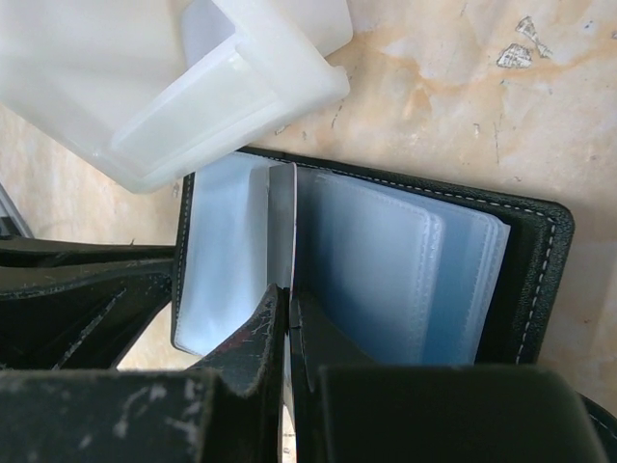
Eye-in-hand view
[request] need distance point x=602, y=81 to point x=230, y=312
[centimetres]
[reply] Approximately 15.5 centimetres.
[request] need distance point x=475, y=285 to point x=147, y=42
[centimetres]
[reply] Approximately 17.6 centimetres.
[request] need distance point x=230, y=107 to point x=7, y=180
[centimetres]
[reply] Approximately 48.9 centimetres.
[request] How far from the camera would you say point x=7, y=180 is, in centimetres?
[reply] Around 48.3 centimetres.
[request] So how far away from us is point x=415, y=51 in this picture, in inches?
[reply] Roughly 4.8 inches from the viewpoint.
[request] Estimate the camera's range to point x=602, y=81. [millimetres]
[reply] It's 92 millimetres away.
